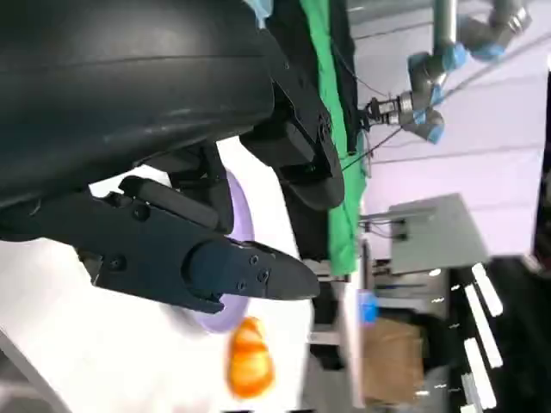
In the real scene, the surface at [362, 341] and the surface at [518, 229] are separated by 1.34 m, point to point.
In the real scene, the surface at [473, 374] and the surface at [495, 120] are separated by 3.90 m, point to point.
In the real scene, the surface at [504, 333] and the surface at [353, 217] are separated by 4.32 m, point to point.
